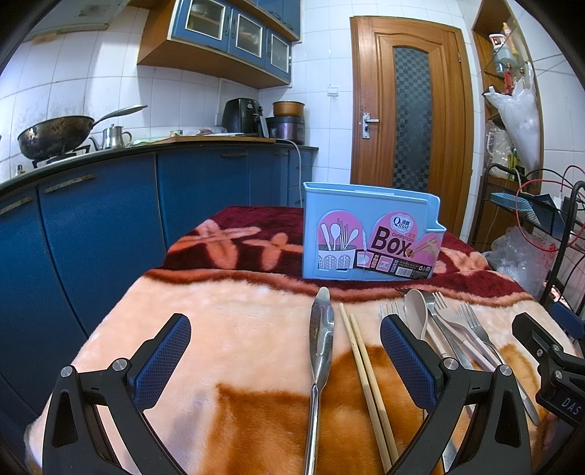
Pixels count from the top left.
How far from the camera would you say point (119,291) is? Round it. around 0.54 metres
Taking depth into account, what's the distance between point (119,291) and point (157,138)? Round it. around 0.83 metres
Range to point (148,93)? Round it. around 0.80 metres
distance camera point (157,138)
Round it. around 0.93 metres
what is distance of point (184,111) to the camera
Round it. around 1.04 metres
ok so point (202,69) and point (223,388), which one is further away from the camera in this shot point (202,69)
